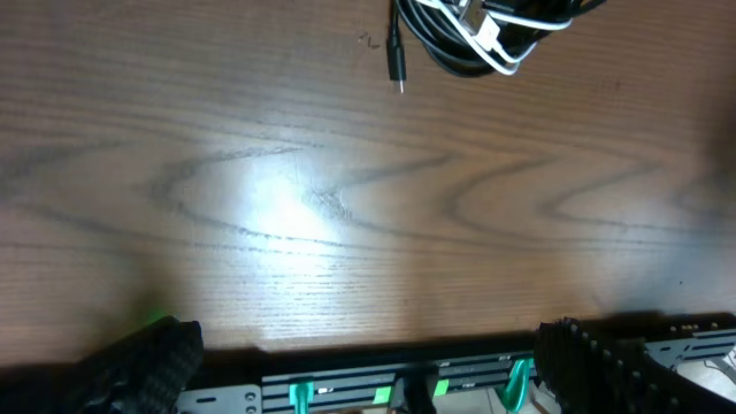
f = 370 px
Looking through the camera, point column 86, row 365 is about 6.7 cm away.
In this image, the depth of point column 444, row 298 is roughly 35.2 cm.
Measured from the camera, the farther of point column 120, row 86 and point column 66, row 268 is point column 66, row 268.
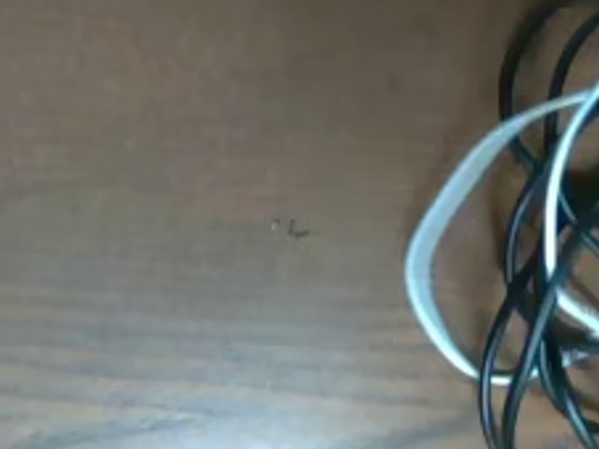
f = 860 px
Looking through the camera, point column 204, row 67 is about 32.0 cm away.
In this image, the depth of point column 56, row 38 is roughly 31.7 cm.
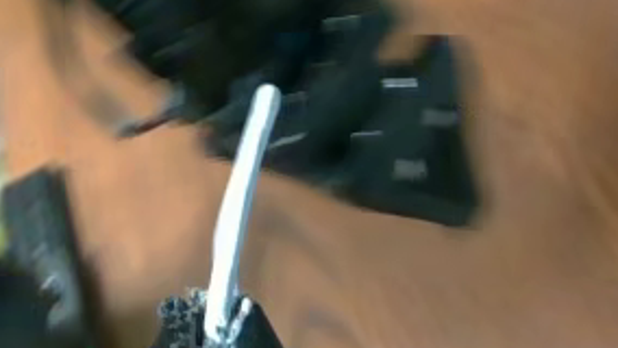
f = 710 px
Looking through the camera, point column 11, row 216 is about 65.1 cm away.
In this image, the depth of point column 138, row 340 is roughly 58.4 cm.
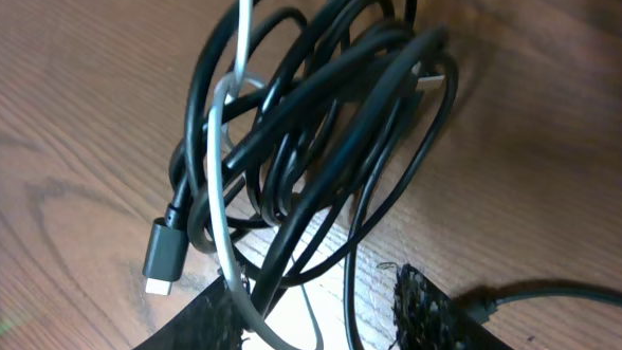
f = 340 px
Looking through the camera, point column 449, row 304 is about 7.1 cm away.
In this image, the depth of point column 463, row 85 is roughly 17.0 cm.
